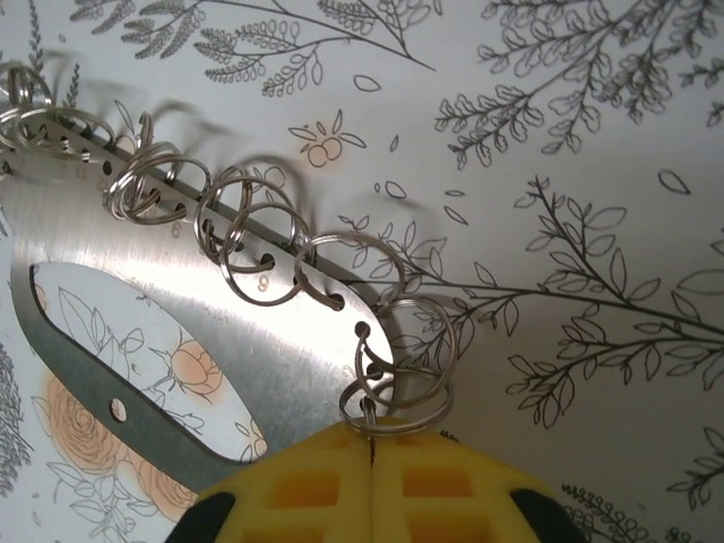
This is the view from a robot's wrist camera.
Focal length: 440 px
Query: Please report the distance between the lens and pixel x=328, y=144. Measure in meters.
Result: 0.099 m.
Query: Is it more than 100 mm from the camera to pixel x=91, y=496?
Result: yep
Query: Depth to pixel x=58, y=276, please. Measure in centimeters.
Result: It's roughly 14.3 cm from the lens.
